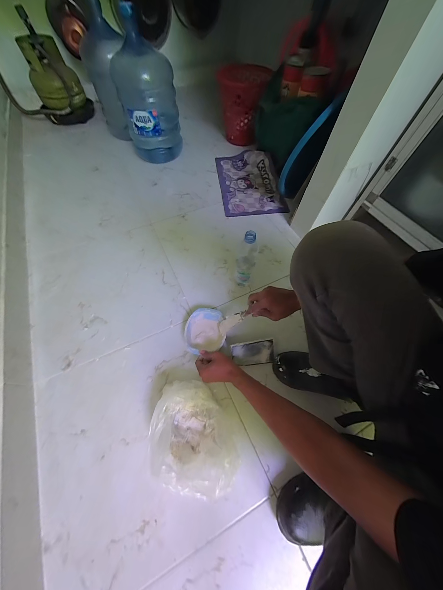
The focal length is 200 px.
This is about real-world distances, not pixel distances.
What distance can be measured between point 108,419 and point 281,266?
74.0 centimetres

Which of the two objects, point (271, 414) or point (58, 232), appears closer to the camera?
point (271, 414)

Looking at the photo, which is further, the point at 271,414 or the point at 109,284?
the point at 109,284

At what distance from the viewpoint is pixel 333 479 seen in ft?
0.892

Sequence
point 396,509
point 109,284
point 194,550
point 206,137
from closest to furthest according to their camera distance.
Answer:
1. point 396,509
2. point 194,550
3. point 109,284
4. point 206,137

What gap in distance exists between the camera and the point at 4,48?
1.048 metres

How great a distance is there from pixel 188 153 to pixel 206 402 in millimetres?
1256

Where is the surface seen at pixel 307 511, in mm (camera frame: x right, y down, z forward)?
(180, 452, 410)

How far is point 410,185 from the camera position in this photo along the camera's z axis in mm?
594

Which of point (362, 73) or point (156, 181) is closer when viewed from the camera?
point (362, 73)

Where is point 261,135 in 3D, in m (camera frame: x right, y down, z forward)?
(0.190, -0.753, 0.925)

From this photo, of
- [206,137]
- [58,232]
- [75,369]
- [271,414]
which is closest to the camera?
[271,414]

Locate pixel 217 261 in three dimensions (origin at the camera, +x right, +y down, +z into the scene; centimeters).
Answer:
(-1.7, -13.1, 77.4)

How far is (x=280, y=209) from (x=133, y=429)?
99.5 cm

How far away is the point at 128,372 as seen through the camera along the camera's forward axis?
1.928 feet

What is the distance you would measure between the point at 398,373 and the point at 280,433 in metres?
0.214

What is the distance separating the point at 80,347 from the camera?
0.607 metres

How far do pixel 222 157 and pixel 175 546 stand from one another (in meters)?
1.496

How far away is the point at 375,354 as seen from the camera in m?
0.310

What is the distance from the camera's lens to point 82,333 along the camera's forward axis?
62.8 centimetres

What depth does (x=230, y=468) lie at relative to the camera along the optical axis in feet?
1.422

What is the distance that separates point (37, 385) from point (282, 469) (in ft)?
2.282

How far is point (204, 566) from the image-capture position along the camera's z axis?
0.407 metres
